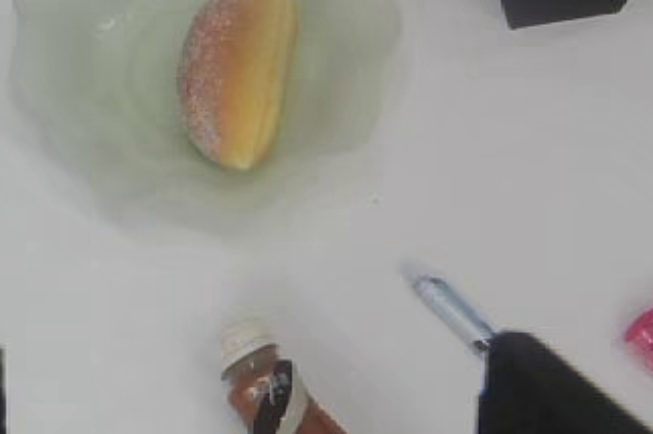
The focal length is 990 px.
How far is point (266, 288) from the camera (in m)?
0.55
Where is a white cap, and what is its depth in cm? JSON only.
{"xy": [246, 337], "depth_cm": 50.2}
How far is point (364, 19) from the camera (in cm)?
57.2
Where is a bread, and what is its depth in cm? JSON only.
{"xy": [236, 55], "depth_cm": 54.0}
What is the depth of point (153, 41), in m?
0.61
